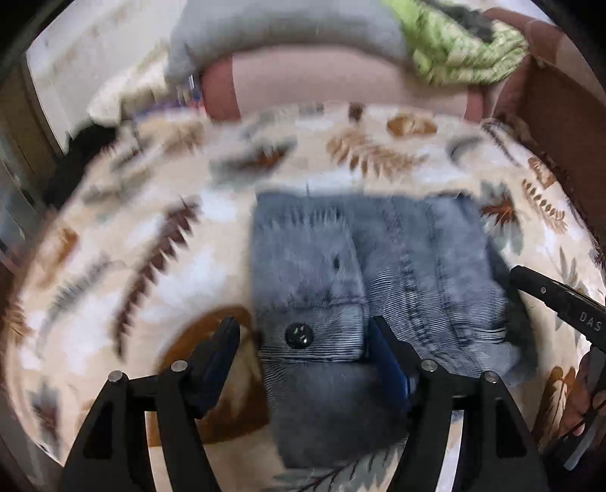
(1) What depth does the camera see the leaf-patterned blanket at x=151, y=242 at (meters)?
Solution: Maybe 0.247 meters.
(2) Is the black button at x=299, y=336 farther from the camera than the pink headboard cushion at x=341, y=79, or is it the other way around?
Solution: The pink headboard cushion, it's more distant.
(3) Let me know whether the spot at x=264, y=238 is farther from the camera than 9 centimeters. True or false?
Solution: True
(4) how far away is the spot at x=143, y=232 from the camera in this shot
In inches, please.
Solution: Its depth is about 10.1 inches.
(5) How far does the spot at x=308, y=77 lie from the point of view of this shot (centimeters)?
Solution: The depth is 41.6 centimeters.
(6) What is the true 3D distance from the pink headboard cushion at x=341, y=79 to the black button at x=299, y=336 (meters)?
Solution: 0.557 meters
